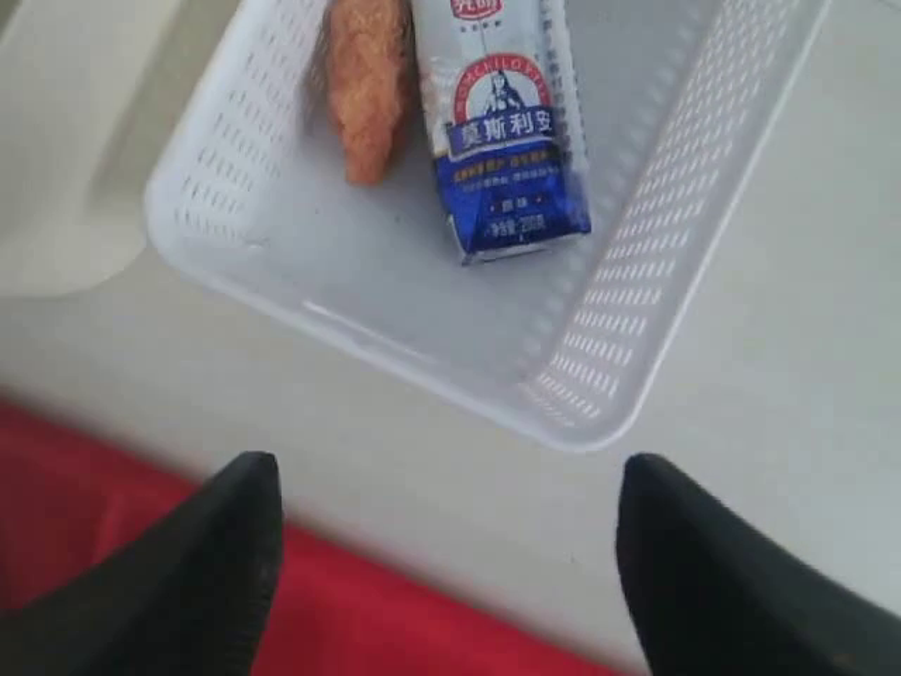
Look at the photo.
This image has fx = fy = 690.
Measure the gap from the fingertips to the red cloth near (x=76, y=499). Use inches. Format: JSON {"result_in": 7.9}
